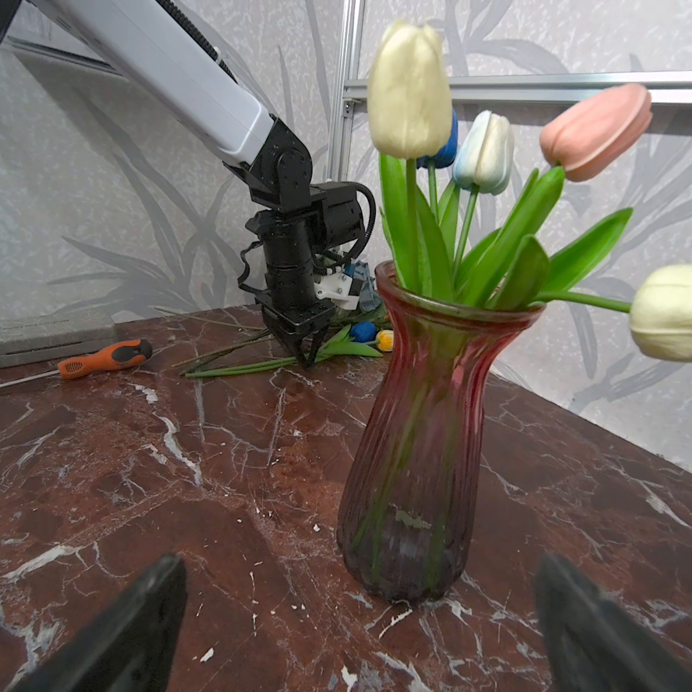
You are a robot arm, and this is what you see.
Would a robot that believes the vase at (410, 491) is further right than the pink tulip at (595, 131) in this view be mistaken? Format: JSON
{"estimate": "yes"}
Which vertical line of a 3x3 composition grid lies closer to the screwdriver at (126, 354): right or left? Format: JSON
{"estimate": "left"}
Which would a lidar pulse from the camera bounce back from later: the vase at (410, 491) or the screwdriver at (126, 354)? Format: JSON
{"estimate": "the screwdriver"}
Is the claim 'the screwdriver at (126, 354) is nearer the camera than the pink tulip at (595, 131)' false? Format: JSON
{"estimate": "yes"}
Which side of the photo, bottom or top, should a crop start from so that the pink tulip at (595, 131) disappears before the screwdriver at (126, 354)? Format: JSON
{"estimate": "top"}
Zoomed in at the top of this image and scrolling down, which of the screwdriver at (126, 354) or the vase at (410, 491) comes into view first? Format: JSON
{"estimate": "the screwdriver"}
